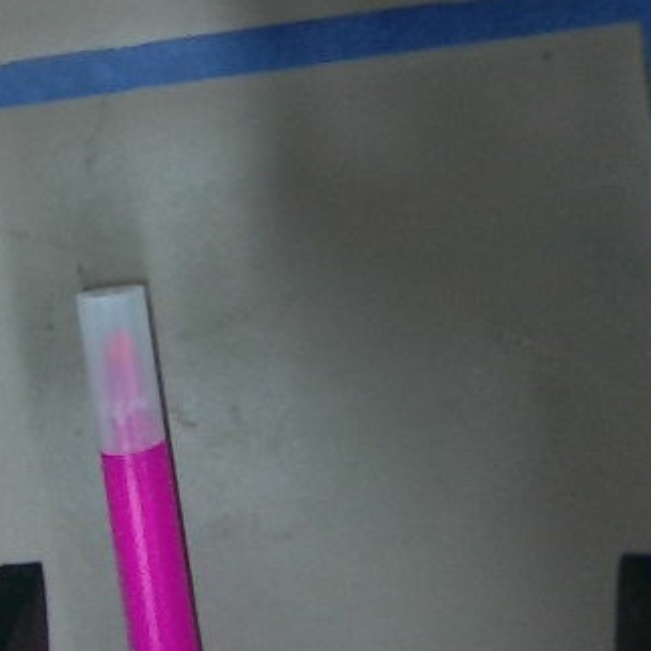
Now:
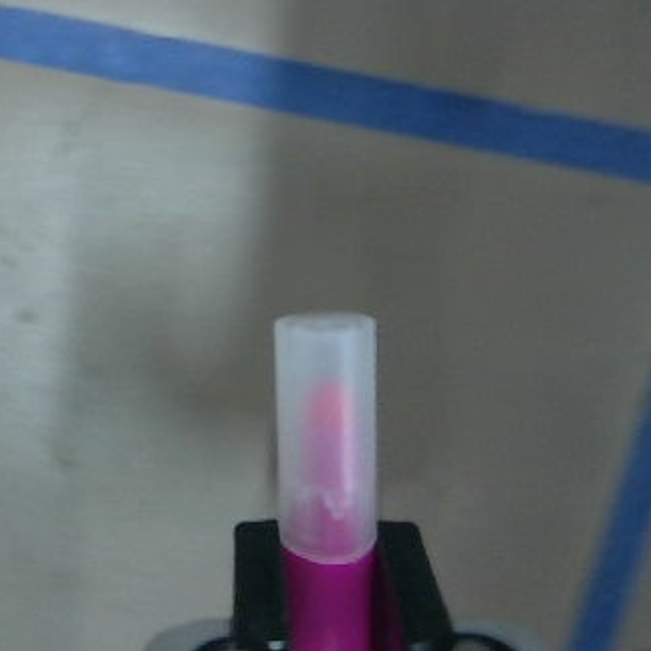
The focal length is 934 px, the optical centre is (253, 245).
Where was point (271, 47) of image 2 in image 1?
[227, 24]
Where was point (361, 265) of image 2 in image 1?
[365, 176]
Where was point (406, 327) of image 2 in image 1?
[421, 217]
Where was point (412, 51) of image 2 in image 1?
out of view
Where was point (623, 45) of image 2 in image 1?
out of view
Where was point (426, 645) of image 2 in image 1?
on the gripper
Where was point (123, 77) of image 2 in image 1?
[119, 87]
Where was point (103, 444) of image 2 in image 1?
[202, 396]
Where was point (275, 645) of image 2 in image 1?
on the gripper
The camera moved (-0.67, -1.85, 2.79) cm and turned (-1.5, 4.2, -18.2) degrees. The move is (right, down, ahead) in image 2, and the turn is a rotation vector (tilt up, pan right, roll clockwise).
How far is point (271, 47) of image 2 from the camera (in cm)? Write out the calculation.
Match in image 1: (227, 24)
Lens distortion: small
Corrected for the turn = (227, 24) rotated by (1.5, -4.2, 18.2) degrees = (234, -10)
Disparity in y = -10 - 47 = -57 px
Pixels from centre = -10 - 245 = -255 px
Depth = (focal length * move down - pixels from centre * move ahead) / disparity = (934 * (-1.85) - (-255) * 2.79) / (-57) = (-1727.9 - (-711.45)) / (-57) = -1016.45 / (-57) = 17.8 cm
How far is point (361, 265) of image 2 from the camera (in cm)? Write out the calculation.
Match in image 1: (365, 176)
Lens distortion: small
Corrected for the turn = (365, 176) rotated by (1.5, -4.2, 18.2) degrees = (317, 180)
Disparity in y = 180 - 265 = -85 px
Pixels from centre = 180 - 245 = -65 px
Depth = (focal length * move down - pixels from centre * move ahead) / disparity = (934 * (-1.85) - (-65) * 2.79) / (-85) = (-1727.9 - (-181.35)) / (-85) = -1546.55 / (-85) = 18.2 cm
